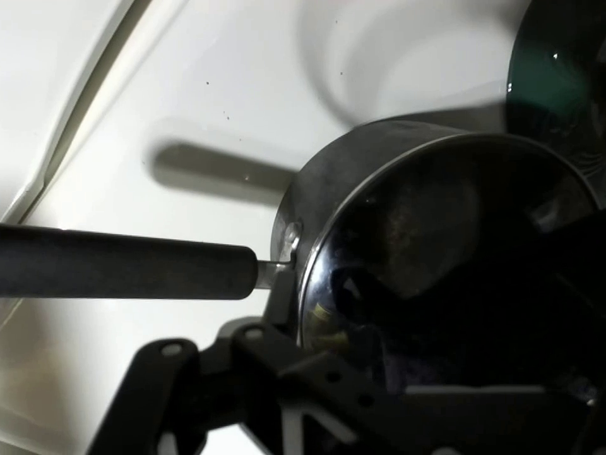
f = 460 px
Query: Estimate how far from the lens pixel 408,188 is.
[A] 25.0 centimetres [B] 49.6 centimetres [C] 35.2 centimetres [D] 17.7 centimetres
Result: [C]
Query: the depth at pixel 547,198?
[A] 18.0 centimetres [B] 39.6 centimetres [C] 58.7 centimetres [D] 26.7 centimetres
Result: [D]
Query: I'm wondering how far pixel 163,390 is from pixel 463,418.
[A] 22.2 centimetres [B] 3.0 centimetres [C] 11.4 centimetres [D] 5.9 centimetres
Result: [D]
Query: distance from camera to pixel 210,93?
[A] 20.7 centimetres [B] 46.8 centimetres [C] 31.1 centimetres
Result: [C]
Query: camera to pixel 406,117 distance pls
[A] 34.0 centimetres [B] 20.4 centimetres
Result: [A]
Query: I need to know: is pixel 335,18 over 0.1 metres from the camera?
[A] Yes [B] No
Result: [A]
